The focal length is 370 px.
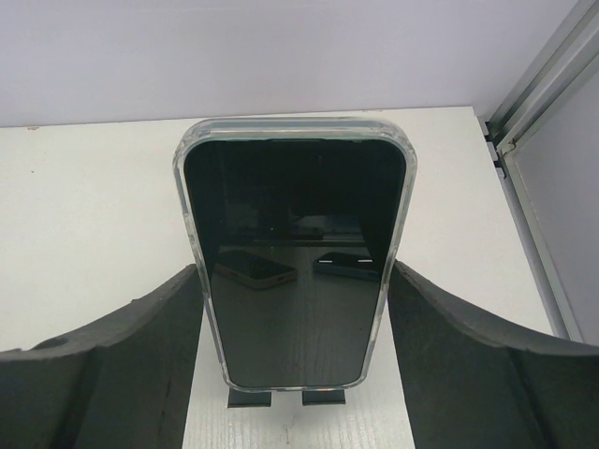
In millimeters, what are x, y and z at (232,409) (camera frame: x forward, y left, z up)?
(232, 43, -115)

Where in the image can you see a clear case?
(294, 262)

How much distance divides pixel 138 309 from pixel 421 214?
0.242 m

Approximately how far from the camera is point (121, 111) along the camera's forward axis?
12.38 inches

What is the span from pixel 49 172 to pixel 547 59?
41.8 centimetres

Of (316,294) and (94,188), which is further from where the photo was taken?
(94,188)

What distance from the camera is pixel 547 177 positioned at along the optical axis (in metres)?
0.318

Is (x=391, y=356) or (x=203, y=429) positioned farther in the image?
(x=391, y=356)

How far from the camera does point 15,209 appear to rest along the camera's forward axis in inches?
11.27

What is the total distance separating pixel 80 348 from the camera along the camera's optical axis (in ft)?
0.234

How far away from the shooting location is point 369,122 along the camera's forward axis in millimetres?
107

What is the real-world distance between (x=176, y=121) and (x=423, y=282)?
28.1 cm

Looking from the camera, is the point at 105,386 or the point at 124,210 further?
the point at 124,210

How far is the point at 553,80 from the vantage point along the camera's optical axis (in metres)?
0.293

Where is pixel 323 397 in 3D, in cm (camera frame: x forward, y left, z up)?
(23.2, -1.4, -10.7)

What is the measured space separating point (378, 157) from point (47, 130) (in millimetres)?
331

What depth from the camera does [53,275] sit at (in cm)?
26.5

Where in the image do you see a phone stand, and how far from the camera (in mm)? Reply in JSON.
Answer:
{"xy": [249, 398], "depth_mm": 234}

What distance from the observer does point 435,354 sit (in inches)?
3.76
